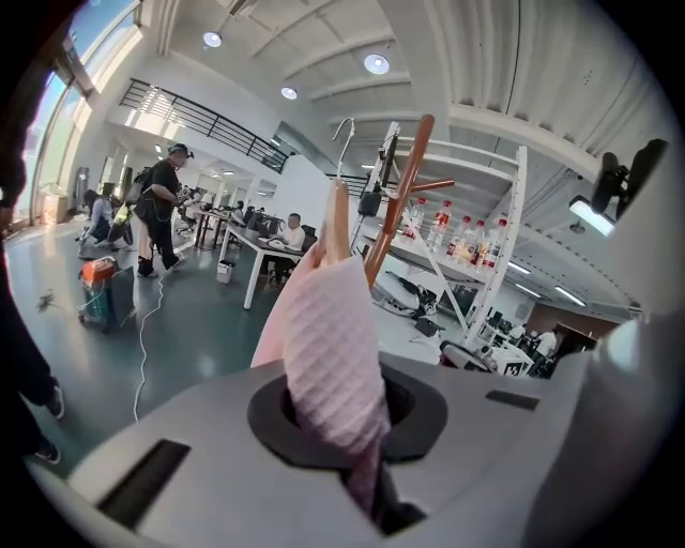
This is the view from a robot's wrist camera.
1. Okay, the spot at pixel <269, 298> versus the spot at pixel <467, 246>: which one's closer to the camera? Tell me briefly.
The spot at pixel <467, 246> is closer to the camera.
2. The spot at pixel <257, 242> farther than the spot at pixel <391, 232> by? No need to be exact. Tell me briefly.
It's 54 inches deeper.
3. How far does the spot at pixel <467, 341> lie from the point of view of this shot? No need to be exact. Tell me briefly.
I'd say 18 inches.
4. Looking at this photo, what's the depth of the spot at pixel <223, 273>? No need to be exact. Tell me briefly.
Its depth is about 75 inches.
